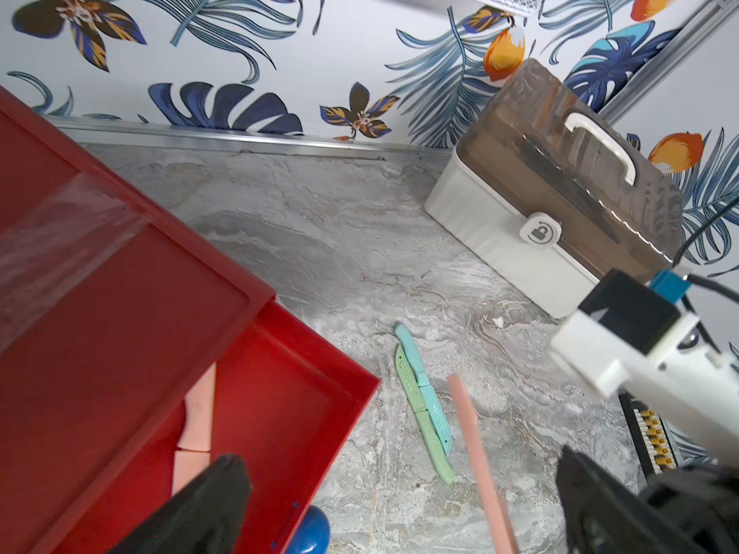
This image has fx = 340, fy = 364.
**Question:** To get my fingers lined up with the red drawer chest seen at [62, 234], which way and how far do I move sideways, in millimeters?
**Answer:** 186mm left

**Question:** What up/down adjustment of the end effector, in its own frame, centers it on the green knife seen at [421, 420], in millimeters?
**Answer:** 260mm down

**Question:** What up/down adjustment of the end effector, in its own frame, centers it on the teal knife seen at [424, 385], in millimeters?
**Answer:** 235mm down

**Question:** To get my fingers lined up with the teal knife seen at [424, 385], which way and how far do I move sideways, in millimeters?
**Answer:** 26mm right

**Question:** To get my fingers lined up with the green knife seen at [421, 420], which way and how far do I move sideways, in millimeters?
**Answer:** 21mm right

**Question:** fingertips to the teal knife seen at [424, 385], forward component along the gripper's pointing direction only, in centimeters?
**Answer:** 29.0cm

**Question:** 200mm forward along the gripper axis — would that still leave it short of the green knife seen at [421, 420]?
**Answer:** yes

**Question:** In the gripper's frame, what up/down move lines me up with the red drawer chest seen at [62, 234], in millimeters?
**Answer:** 28mm up

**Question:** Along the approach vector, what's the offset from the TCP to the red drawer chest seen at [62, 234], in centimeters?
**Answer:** 11.2cm

